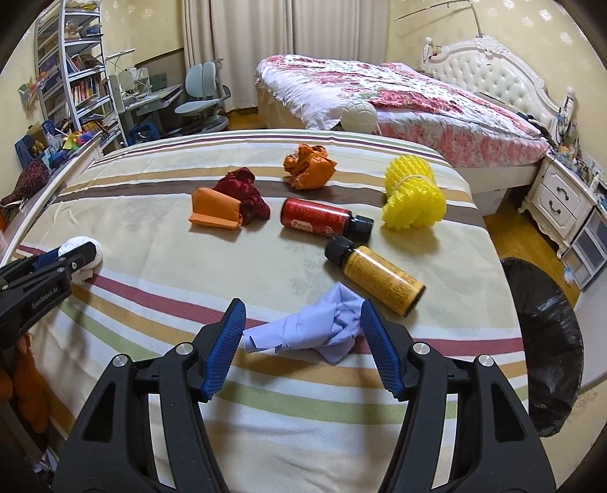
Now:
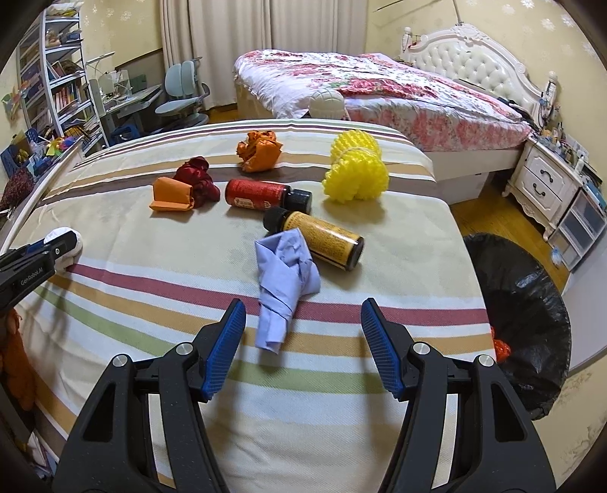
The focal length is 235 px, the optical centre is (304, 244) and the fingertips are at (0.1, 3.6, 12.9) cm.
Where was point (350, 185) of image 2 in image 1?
[410, 214]
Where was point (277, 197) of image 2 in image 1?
[341, 224]
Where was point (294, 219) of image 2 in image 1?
[360, 255]
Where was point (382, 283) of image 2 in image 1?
[441, 317]
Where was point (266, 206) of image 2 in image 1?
[328, 232]
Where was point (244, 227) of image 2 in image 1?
[303, 253]
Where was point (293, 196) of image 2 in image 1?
[357, 223]
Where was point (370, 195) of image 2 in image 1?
[424, 223]
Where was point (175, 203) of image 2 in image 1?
[221, 219]
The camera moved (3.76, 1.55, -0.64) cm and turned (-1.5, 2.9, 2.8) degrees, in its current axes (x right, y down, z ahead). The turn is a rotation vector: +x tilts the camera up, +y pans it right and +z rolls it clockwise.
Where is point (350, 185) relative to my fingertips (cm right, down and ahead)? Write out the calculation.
In image 1: (410, 214)
Lens distortion: too large to triangulate
Estimated depth ≈ 17.9 cm
Right of the camera ≈ 3.7 cm
Down from the camera ≈ -4.7 cm
From the fingertips = (right, down, depth) - fingertips = (3.7, -4.7, 17.9) - (0.1, 3.6, 12.9) = (3.6, -8.3, 5.0) cm
Between the fingers? no
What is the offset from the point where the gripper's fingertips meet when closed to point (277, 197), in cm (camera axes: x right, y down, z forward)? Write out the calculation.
In image 1: (341, 224)
Lens distortion: small
Without the rotation = (341, 224) rotated by (1.5, -2.9, -2.8) degrees = (328, 216)
Shift in x = 328 - 277 = 51 px
Pixels from centre = 328 - 304 = 24 px
Depth = (focal length × move right - pixels from centre × move ahead) / shift = (235 × 3.76 - 24 × (-0.64)) / 51 = (883.6 - (-15.36)) / 51 = 898.96 / 51 = 17.6 cm
Right of the camera = (x - centre x) × depth / focal length = (277 - 304) × 17.6 / 235 = -2.0 cm
Down from the camera = (y - centre y) × depth / focal length = (197 - 244) × 17.6 / 235 = -3.5 cm
From the fingertips = (right, down, depth) - fingertips = (-2.0, -3.5, 17.6) - (0.1, 3.6, 12.9) = (-2.1, -7.1, 4.7) cm
Between the fingers? no
